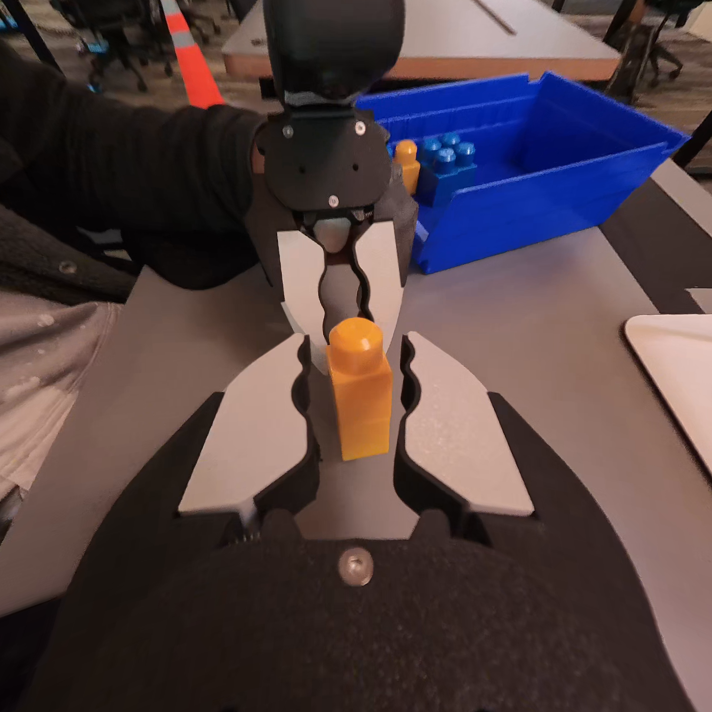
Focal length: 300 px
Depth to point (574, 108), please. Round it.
~15 inches
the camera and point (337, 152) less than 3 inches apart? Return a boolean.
False
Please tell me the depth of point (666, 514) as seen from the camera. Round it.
~8 inches
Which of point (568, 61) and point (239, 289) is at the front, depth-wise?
Point (239, 289)
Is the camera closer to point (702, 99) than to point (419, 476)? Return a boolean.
False
